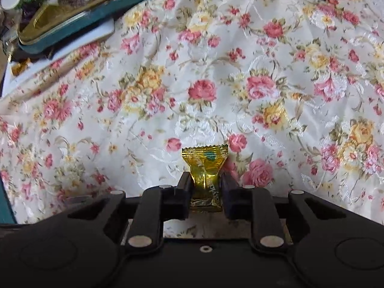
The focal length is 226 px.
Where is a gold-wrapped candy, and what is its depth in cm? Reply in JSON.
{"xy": [205, 168], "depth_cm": 14.3}
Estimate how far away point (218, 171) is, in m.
0.141
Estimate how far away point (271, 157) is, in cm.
18.4
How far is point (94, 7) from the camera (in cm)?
21.4
